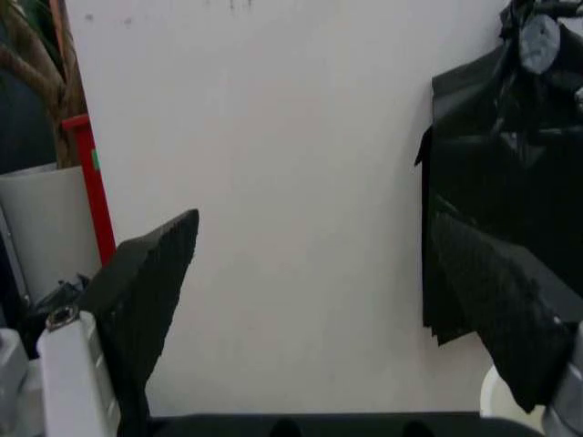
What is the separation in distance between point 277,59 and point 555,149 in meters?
0.444

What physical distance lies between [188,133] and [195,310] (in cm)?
27.6

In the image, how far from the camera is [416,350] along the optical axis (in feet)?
1.951

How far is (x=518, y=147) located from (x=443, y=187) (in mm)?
116

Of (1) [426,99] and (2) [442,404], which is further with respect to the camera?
(2) [442,404]

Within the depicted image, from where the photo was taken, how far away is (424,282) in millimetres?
541

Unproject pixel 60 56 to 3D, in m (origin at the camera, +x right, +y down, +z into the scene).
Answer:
(-0.741, -0.397, 0.936)

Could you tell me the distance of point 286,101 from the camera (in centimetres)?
52.4

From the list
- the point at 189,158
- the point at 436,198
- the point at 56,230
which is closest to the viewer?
the point at 436,198

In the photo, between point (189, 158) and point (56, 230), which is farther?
point (56, 230)

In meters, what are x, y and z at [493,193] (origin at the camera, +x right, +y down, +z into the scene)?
(0.315, -0.033, 0.460)

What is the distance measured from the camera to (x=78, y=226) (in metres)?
0.808

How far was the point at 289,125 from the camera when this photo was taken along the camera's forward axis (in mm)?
531

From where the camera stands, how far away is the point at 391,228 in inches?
21.66

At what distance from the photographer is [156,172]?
57.2 centimetres

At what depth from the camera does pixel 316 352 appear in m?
0.617

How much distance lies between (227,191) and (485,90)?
1.447 ft

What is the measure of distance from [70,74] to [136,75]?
0.569m

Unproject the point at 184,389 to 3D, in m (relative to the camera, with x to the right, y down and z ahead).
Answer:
(-0.243, 0.285, 0.669)

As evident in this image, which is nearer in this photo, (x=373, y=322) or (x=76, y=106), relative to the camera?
(x=373, y=322)

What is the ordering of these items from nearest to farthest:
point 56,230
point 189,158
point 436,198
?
point 436,198
point 189,158
point 56,230

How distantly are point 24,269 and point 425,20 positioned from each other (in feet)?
3.704

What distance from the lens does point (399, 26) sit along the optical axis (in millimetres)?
484
